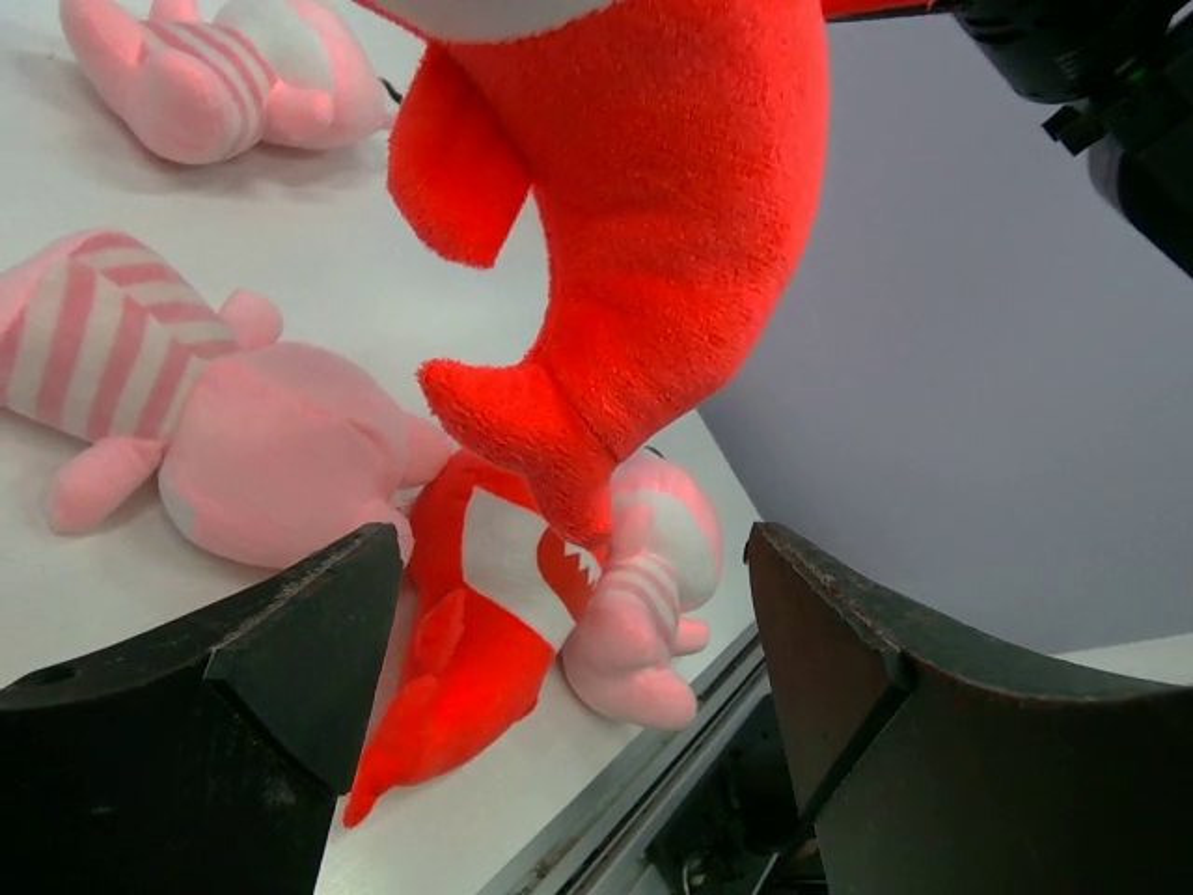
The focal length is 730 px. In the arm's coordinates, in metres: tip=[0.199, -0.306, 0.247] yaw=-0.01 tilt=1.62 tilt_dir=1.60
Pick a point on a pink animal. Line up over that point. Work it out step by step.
Pink animal: pixel (274, 73)
Spot straight below the gripper: (176, 808)
Offset right in the picture ≈ -0.110 m, ignoring height (the point only appears right of the landing spot because of the viewpoint)
Offset up in the picture ≈ 0.371 m
Picture right, in the arm's axes = (cos(yaw), sin(yaw)) = (cos(-0.01), sin(-0.01)) = (1.000, -0.010)
Picture up, in the arm's axes = (-sin(yaw), cos(yaw)) = (0.010, 1.000)
Move = offset right × picture right + offset up × picture up = -0.110 × (1.000, -0.010) + 0.371 × (0.010, 1.000) = (-0.106, 0.372) m
New position = tip + move = (0.199, -0.306) + (-0.106, 0.372) = (0.093, 0.066) m
Length of the move = √((-0.106)² + 0.372²) = 0.387 m
Already lined up (within 0.02 m)? 0.387 ≥ 0.02, so no
